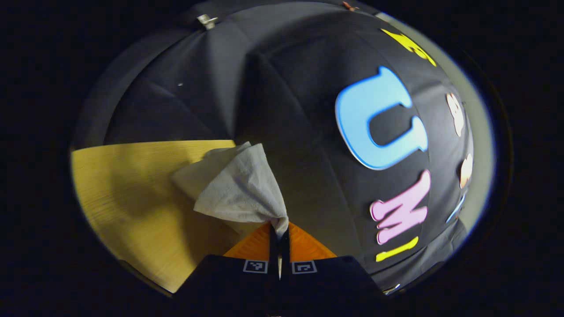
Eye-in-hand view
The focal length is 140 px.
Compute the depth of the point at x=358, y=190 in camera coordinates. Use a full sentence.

The point at x=358, y=190 appears at a camera distance of 39.6 centimetres.

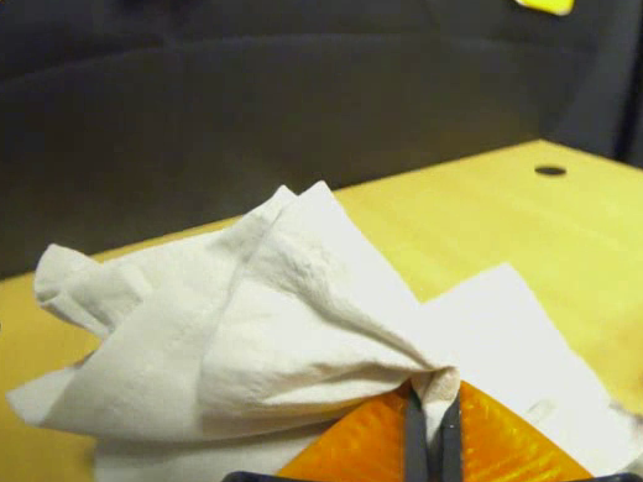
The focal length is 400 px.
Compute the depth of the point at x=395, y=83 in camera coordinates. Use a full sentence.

The point at x=395, y=83 appears at a camera distance of 42.8 centimetres.

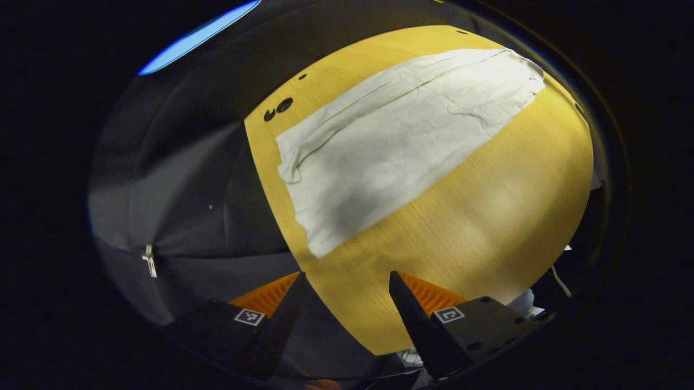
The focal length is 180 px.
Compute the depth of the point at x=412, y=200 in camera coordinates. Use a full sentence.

The point at x=412, y=200 appears at a camera distance of 19.6 centimetres.

